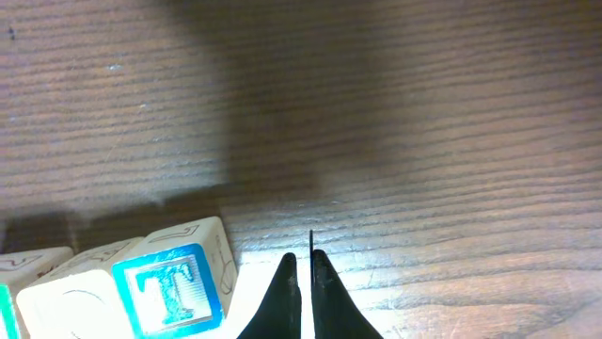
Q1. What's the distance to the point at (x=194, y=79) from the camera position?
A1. About 11.7 centimetres.

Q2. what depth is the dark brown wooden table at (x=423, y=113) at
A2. About 12.3 centimetres.

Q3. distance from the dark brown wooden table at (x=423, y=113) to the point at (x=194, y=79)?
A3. About 9.1 centimetres.

